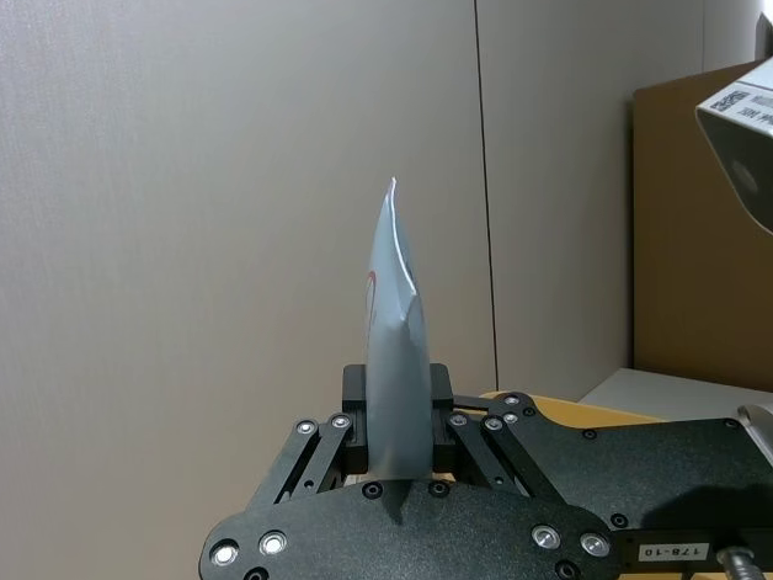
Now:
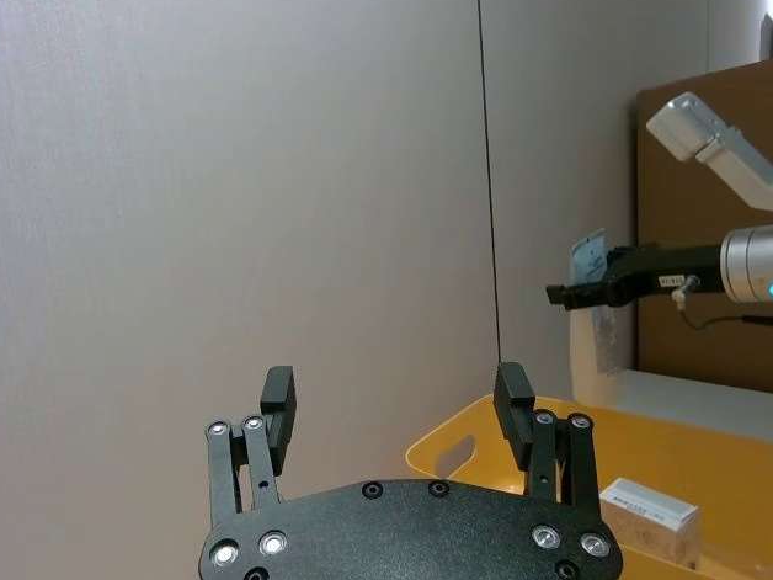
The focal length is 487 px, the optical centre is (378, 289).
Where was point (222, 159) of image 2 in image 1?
[217, 158]
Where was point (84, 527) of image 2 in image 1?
[78, 529]
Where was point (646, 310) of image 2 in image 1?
[642, 309]
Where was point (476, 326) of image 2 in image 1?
[473, 326]
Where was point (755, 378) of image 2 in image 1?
[750, 377]
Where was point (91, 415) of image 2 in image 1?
[85, 416]
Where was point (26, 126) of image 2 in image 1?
[18, 124]
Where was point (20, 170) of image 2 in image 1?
[12, 169]
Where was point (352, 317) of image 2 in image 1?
[348, 316]
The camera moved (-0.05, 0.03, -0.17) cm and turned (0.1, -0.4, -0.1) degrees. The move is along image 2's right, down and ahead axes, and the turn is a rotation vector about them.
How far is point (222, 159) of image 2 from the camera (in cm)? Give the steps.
Same point in image 1: (217, 158)
Lens distortion: small
Corrected for the turn = (217, 158) rotated by (-0.1, 0.4, 0.1) degrees = (221, 159)
Parallax in x = 221 − 222 = -1 px, too small to triangulate
Estimated depth ≈ 35.3 cm
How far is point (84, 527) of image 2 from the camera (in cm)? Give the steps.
Same point in image 1: (78, 529)
Lens distortion: small
Corrected for the turn = (78, 529) rotated by (-0.1, 0.4, 0.1) degrees = (82, 529)
Parallax in x = 82 − 84 = -2 px, too small to triangulate
Estimated depth ≈ 30.6 cm
